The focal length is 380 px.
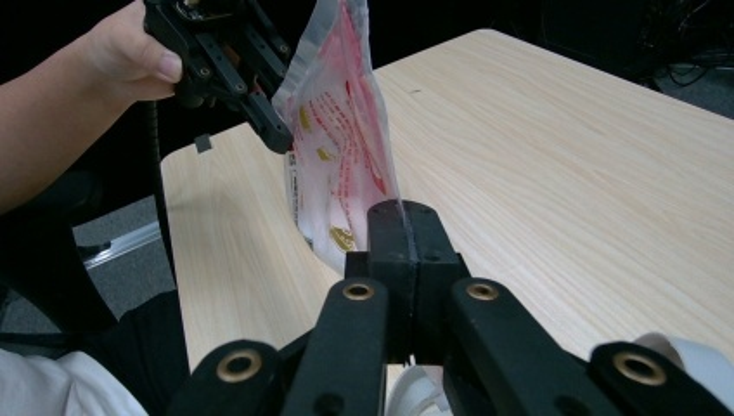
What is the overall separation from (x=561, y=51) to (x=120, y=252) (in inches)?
70.55

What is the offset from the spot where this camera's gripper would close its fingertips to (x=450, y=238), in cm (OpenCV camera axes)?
(7.2, 2.3, 24.7)

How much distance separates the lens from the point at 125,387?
1.203ft

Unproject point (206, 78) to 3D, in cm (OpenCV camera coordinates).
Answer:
(-10.2, -8.2, 23.9)

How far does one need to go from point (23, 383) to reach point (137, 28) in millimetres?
282

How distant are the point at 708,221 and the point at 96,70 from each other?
0.525 meters

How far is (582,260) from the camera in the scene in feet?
1.048

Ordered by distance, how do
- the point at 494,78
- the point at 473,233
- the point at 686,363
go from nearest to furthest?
the point at 686,363 → the point at 473,233 → the point at 494,78

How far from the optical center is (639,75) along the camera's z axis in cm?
141.6

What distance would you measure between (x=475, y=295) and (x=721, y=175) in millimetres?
428

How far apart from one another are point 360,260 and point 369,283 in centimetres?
1.9

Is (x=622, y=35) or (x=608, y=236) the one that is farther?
(x=622, y=35)

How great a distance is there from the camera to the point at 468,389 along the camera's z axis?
7.2 cm

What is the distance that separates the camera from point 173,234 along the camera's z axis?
0.430 meters

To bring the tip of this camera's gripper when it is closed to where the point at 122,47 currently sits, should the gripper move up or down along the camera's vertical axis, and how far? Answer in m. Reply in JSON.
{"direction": "up", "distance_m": 0.116}

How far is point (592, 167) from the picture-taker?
0.391 m

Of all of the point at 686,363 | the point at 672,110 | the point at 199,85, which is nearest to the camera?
the point at 686,363

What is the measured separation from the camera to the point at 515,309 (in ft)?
0.224

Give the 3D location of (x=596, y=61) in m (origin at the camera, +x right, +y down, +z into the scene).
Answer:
(0.883, -0.561, 1.435)

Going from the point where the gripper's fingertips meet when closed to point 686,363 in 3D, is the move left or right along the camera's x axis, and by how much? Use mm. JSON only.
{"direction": "right", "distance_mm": 73}

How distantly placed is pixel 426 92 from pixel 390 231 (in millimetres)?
494

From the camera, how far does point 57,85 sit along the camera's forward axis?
1.018 feet

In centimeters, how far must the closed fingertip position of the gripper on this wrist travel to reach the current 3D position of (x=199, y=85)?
19.4

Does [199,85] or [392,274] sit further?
[199,85]

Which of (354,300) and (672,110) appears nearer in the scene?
(354,300)

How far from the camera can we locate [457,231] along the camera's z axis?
36.4 centimetres

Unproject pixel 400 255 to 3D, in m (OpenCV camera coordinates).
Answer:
(0.008, 0.011, 0.084)
